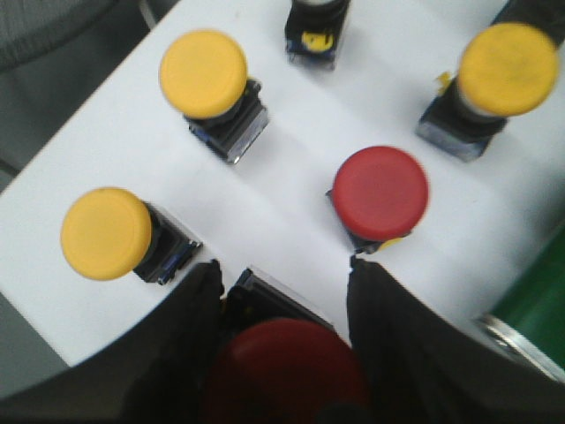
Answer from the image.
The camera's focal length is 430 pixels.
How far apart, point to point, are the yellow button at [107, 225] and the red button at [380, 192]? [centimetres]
11.1
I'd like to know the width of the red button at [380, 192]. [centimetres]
3.8
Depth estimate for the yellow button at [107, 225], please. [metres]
0.179
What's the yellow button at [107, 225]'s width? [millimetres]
37
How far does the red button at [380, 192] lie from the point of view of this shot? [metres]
0.172
